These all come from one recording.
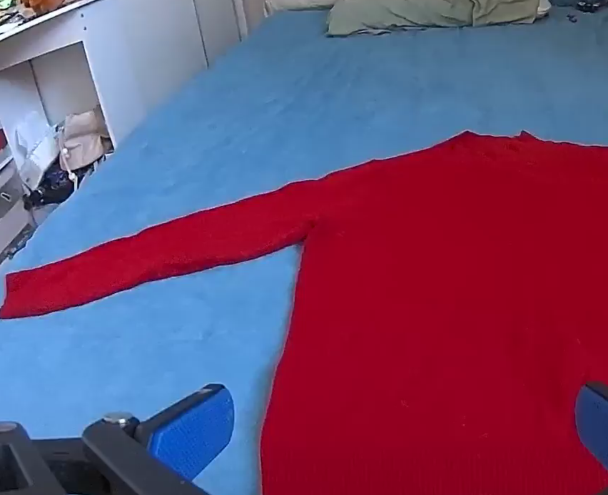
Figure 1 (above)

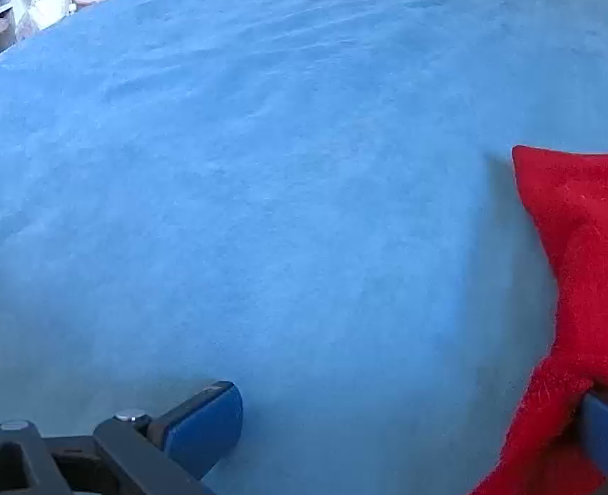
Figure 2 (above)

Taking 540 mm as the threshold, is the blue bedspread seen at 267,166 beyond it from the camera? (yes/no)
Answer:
No
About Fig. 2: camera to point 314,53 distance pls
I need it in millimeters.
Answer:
About 345 mm
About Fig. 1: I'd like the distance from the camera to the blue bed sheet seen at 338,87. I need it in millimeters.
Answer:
About 1038 mm
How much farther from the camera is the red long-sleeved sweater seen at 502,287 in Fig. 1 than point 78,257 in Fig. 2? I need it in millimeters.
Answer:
269 mm
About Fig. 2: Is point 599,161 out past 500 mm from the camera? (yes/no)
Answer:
No
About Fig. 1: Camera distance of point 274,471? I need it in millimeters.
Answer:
About 358 mm
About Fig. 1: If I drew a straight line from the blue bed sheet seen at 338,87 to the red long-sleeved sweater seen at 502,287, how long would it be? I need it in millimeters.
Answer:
About 687 mm
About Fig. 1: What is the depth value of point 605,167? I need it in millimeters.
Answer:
About 590 mm
